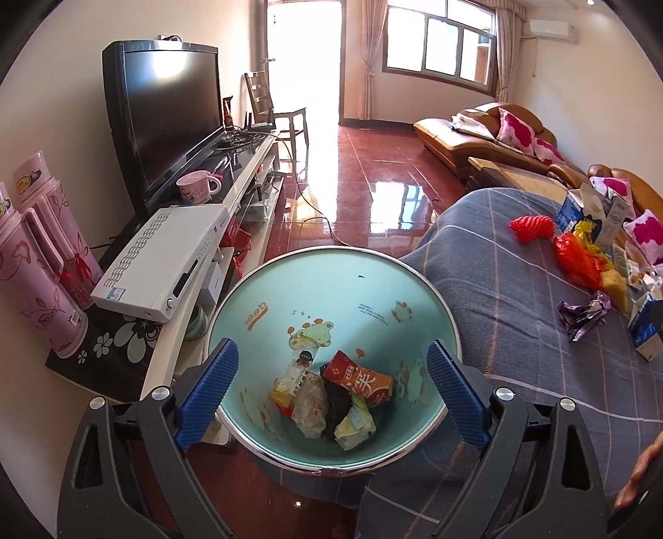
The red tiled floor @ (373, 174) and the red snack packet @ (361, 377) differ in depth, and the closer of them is the red snack packet.
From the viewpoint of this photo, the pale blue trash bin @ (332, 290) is 31 centimetres away.
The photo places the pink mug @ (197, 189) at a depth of 64 centimetres.
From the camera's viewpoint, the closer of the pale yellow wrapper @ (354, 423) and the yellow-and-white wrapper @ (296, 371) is the pale yellow wrapper.
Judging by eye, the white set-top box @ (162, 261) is 43 centimetres from the camera.
